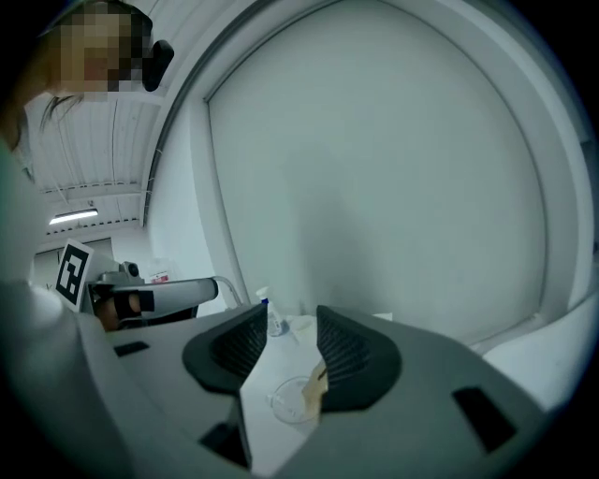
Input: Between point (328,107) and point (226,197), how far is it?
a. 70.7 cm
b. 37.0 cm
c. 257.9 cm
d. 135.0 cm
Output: a
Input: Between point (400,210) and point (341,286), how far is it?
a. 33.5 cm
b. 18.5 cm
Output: a
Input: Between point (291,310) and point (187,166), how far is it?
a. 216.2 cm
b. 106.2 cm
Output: b
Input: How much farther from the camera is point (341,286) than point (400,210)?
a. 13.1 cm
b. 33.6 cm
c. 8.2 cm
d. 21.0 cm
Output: a
